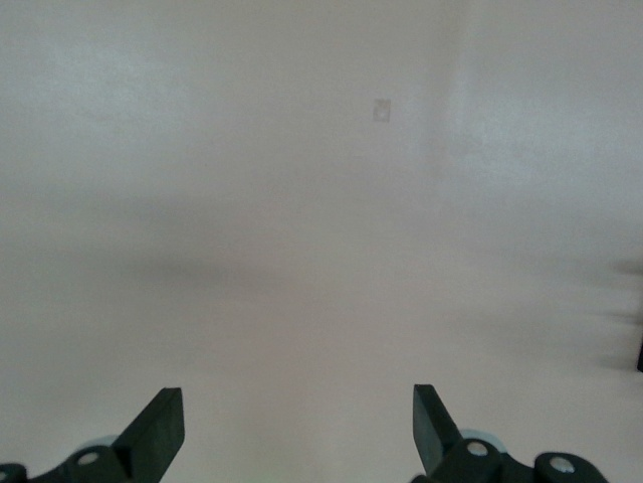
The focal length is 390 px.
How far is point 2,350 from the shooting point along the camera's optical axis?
0.600 m

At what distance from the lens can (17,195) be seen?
55.2 cm

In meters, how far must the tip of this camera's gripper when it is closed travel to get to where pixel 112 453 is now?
0.075

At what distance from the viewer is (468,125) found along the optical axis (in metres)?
0.529

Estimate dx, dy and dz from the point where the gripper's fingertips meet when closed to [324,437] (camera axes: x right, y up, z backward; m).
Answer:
(0.009, -0.247, -0.462)

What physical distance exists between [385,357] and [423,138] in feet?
1.076

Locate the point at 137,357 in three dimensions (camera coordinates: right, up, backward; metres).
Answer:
(-0.291, -0.174, -0.601)

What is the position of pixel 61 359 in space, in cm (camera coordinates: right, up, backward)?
(-41.0, -17.8, -60.2)

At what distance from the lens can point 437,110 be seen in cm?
52.5

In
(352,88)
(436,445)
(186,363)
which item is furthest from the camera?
(186,363)

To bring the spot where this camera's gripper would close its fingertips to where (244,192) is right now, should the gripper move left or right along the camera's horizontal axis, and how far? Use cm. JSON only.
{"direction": "left", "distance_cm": 10.2}

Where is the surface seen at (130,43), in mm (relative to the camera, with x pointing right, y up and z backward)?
(-258, 268, -512)

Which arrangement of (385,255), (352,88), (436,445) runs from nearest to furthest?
(436,445), (352,88), (385,255)

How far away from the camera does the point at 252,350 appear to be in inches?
23.51

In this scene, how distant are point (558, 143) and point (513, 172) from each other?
0.070 m

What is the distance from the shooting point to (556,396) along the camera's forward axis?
0.608 meters

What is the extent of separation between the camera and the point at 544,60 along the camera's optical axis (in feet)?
1.680

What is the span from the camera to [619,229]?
556mm

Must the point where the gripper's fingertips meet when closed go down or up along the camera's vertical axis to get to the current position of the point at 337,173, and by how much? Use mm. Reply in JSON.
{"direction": "up", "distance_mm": 163}

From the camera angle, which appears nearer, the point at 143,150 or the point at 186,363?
the point at 143,150

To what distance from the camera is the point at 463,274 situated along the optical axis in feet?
1.873

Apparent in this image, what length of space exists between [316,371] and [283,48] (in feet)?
1.529

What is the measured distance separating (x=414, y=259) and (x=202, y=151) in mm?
337

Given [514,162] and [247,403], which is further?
[247,403]

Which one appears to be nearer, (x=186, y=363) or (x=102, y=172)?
(x=102, y=172)

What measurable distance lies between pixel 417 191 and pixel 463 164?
7.3cm

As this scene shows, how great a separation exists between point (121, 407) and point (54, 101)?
18.36 inches
